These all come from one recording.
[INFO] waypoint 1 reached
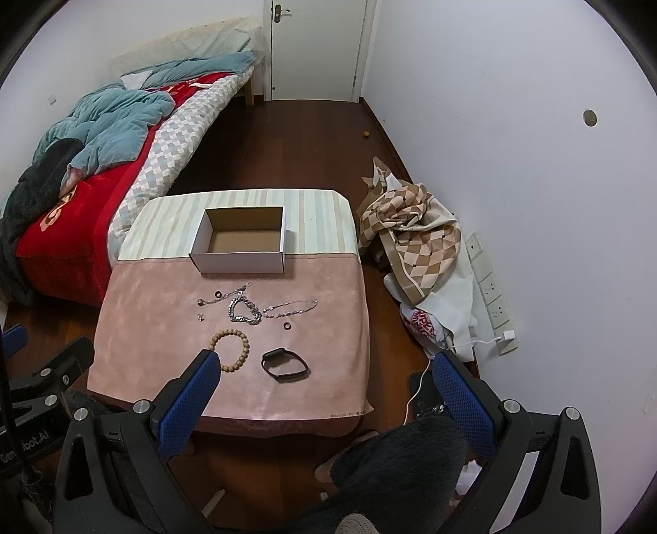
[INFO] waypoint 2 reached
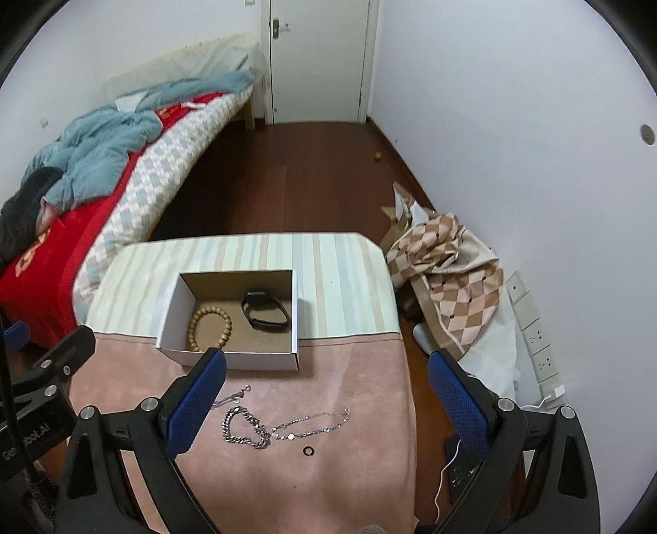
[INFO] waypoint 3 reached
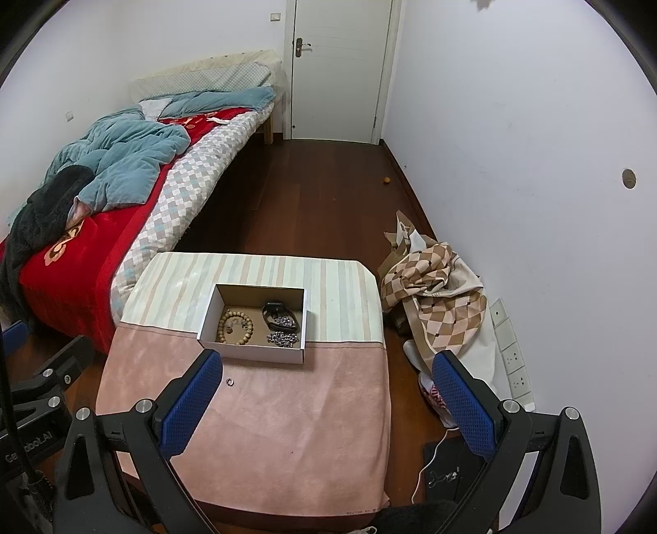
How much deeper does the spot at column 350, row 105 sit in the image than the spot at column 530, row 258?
52.7 in
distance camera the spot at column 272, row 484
11.7 in
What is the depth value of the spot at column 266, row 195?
60.7 in
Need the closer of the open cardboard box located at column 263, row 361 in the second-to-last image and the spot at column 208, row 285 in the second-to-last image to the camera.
the open cardboard box located at column 263, row 361 in the second-to-last image
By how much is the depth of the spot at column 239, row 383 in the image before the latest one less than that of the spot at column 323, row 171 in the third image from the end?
43.0 in
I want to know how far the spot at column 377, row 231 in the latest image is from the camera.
54.6 in
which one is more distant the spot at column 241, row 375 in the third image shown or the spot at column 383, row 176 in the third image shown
the spot at column 383, row 176 in the third image shown
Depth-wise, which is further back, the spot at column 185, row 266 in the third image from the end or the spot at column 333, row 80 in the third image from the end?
the spot at column 333, row 80 in the third image from the end
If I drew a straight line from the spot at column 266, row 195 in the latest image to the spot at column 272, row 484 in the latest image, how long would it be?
60.9 in
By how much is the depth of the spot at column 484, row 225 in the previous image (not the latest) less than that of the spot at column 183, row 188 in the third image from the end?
17.9 in
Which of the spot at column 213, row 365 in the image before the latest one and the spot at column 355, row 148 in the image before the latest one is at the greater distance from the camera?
the spot at column 355, row 148 in the image before the latest one
